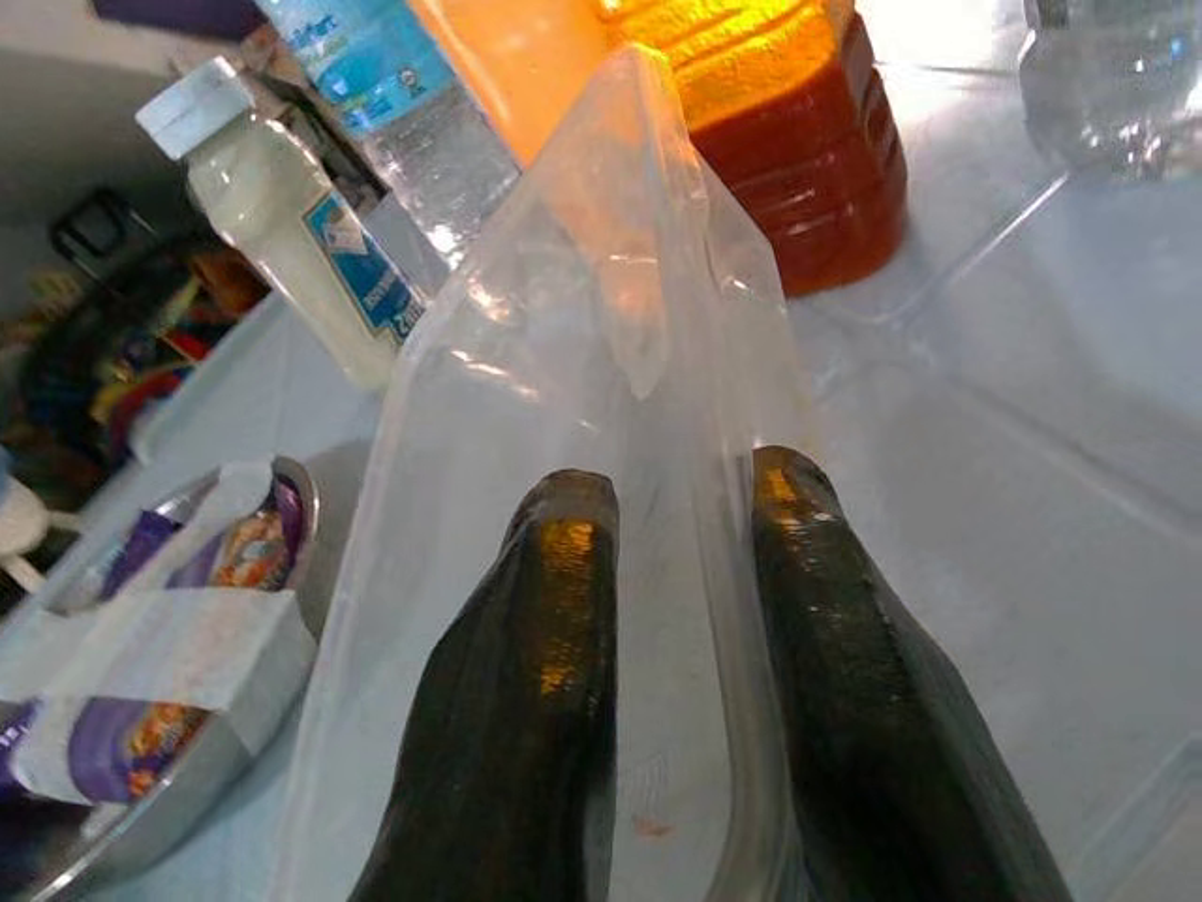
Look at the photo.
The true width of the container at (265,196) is 1.7 inches.
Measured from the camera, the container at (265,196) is 11.1 inches away.
